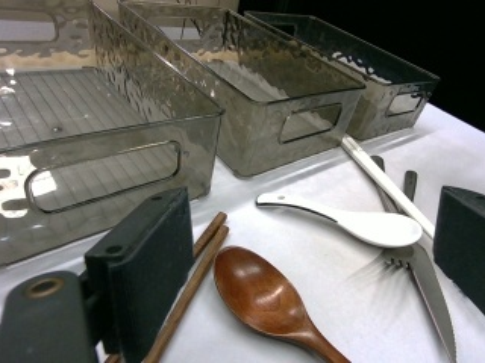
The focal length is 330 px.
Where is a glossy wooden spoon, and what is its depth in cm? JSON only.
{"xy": [259, 295], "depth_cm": 19.1}
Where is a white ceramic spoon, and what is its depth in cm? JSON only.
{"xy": [387, 230], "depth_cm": 26.7}
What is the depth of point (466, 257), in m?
0.09
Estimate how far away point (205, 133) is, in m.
0.22
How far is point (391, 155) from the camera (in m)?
0.41
